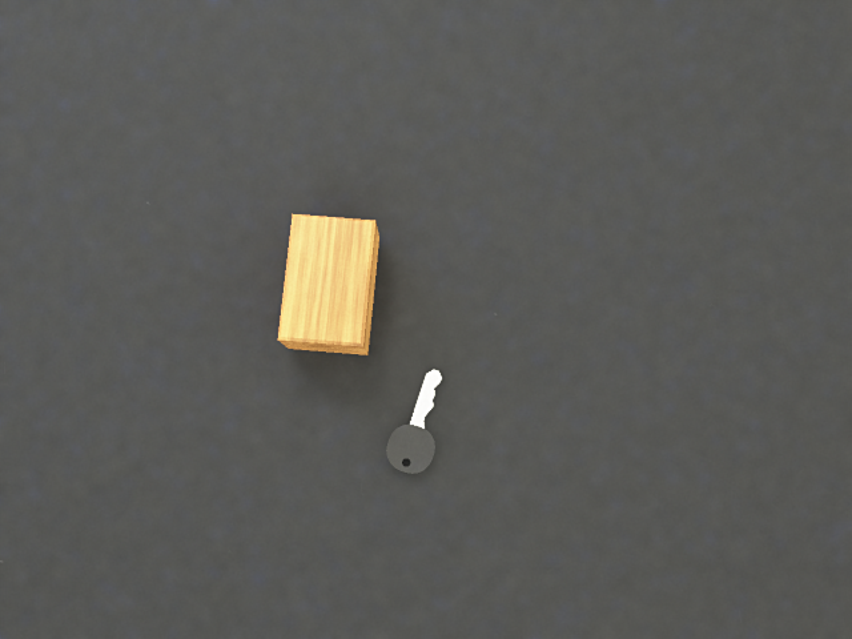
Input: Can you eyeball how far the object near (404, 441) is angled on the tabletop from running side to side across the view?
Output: Approximately 72 deg
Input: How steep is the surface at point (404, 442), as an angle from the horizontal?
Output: Approximately 0 deg
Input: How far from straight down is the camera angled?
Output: Approximately 10 deg
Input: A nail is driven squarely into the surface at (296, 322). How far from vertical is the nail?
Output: Approximately 0 deg
